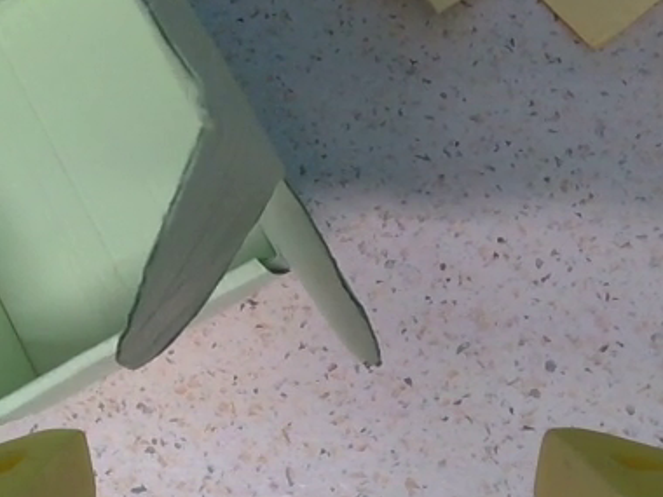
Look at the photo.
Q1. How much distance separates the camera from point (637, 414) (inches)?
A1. 8.9 inches or so.

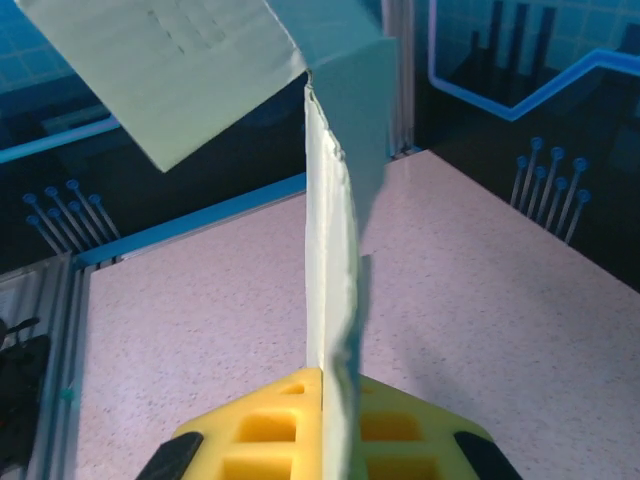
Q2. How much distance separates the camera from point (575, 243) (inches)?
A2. 22.0 inches or so.

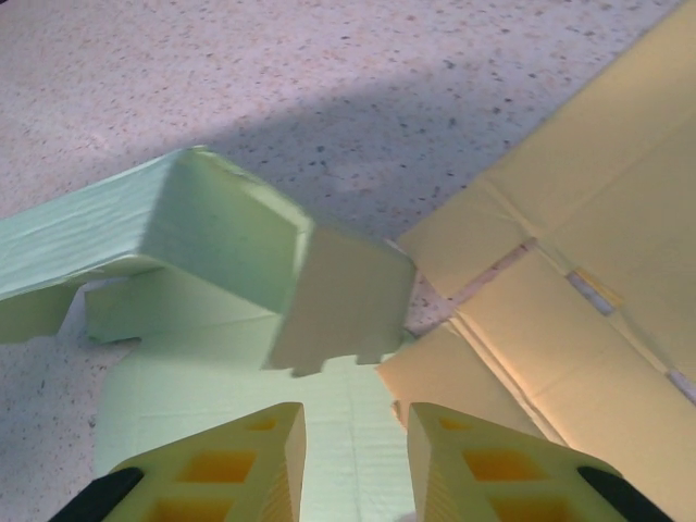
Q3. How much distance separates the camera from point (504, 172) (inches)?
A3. 7.2 inches or so.

